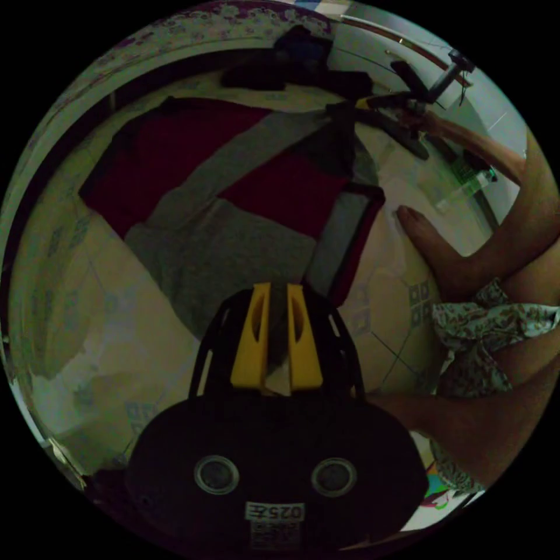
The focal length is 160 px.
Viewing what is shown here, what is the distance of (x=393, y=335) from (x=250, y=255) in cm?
28.6

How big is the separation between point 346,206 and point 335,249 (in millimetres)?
94

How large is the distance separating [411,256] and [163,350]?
502 mm

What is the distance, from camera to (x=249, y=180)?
252 mm

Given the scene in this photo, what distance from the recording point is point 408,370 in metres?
0.252

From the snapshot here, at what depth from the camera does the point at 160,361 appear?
193mm

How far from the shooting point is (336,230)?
10.14 inches

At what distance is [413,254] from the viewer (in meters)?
0.299

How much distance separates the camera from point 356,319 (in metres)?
0.248

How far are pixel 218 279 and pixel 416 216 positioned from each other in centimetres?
43.5

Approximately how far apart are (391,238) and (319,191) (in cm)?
17.9

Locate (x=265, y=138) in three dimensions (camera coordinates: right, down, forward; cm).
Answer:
(-3.7, -32.5, 27.6)

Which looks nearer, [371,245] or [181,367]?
[181,367]

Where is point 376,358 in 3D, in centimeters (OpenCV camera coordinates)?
(16.5, 12.6, 24.3)

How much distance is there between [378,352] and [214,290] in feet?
0.939

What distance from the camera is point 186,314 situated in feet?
0.681

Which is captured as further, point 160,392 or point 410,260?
point 410,260

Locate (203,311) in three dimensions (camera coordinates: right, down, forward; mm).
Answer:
(-108, 35, 211)

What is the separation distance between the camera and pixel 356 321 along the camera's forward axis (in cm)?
24.8

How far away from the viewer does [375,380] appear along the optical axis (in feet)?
0.779

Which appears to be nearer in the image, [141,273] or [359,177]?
[141,273]
